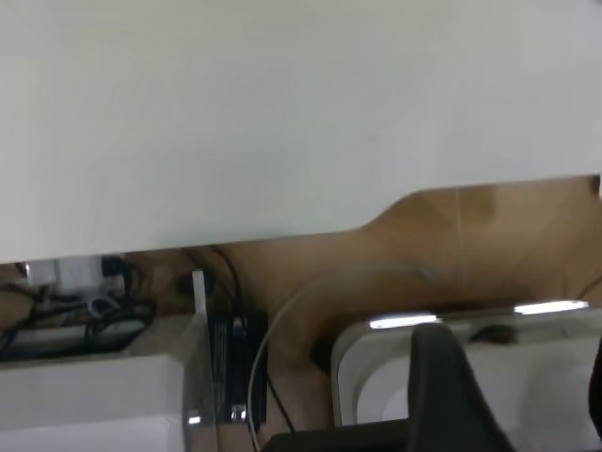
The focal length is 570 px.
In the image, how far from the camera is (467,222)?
1.131 metres

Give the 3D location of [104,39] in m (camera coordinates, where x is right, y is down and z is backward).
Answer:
(-0.136, -0.130, -0.391)

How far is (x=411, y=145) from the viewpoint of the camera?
0.418 m

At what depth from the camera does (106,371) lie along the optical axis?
761 millimetres

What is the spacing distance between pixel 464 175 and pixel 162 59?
22.8 centimetres

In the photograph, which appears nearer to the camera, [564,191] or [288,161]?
[288,161]

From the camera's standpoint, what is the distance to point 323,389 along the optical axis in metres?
1.116

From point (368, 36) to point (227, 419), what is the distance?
845mm

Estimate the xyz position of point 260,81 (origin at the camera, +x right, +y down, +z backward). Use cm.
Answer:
(-3.3, -10.6, -40.4)

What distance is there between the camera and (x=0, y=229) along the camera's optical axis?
0.389 m

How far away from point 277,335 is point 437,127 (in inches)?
29.42

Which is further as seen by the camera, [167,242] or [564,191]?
[564,191]

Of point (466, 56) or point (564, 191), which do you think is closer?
point (466, 56)

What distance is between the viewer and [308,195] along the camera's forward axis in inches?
16.17

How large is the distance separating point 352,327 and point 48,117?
769mm

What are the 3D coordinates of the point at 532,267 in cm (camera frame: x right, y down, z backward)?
(44.5, 6.9, -114.6)

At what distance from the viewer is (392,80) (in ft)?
1.359

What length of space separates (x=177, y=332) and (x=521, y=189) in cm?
70.9

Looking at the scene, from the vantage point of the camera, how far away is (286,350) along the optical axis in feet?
3.618

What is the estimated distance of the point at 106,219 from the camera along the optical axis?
1.299 ft

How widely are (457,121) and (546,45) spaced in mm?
86
